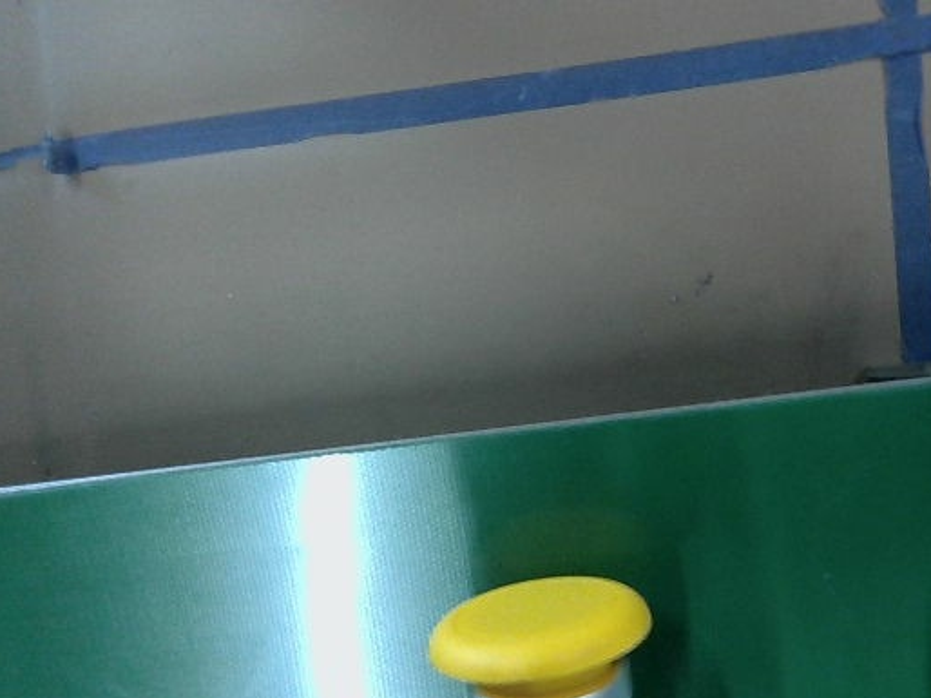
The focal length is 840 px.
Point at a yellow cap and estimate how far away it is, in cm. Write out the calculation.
Position in the image: (535, 642)
Opposite edges: (430, 657), (649, 626)
Apparent size = sqrt((649 - 430)^2 + (657 - 626)^2) = 221 px
Actual size: about 4.0 cm
Distance from the camera = focal length * actual size / apparent size = 840 * 4.0 / 221 = 15.2 cm
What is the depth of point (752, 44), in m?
0.225
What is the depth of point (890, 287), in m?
0.225
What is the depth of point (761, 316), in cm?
22.9
